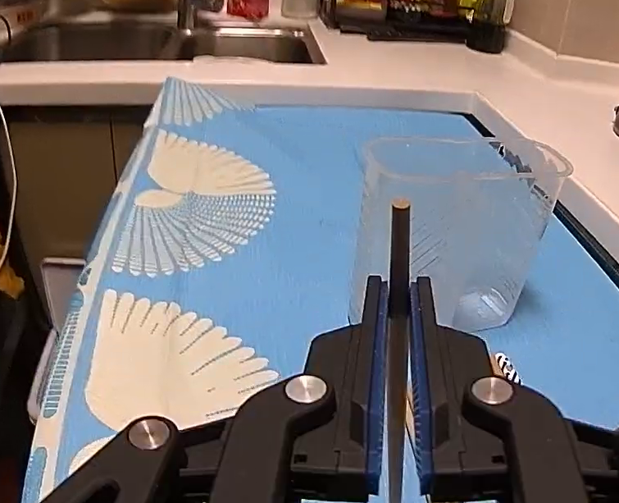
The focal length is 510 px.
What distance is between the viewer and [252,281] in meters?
0.442

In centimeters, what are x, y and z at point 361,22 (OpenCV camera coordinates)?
(10.6, -51.3, 105.1)

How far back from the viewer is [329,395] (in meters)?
0.076

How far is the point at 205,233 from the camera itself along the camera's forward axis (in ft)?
1.601

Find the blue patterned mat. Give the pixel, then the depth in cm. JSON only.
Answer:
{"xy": [252, 253], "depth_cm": 47.2}

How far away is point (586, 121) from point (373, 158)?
0.582 meters

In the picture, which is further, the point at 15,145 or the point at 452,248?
the point at 15,145

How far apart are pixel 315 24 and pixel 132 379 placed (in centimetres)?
100.2

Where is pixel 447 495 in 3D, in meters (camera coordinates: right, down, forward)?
(0.018, 0.036, 0.065)

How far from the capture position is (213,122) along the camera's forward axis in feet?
2.161

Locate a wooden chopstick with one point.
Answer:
(397, 253)

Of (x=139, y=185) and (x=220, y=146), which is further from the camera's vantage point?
(x=220, y=146)

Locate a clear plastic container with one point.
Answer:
(457,237)

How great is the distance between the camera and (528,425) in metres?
0.065

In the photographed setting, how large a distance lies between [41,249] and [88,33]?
0.513 metres

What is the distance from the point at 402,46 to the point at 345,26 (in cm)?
14.4

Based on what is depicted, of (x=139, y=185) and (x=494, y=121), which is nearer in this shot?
(x=139, y=185)

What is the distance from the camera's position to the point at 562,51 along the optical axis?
84.9cm

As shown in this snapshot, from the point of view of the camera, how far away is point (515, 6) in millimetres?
976

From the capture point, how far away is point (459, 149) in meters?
0.352
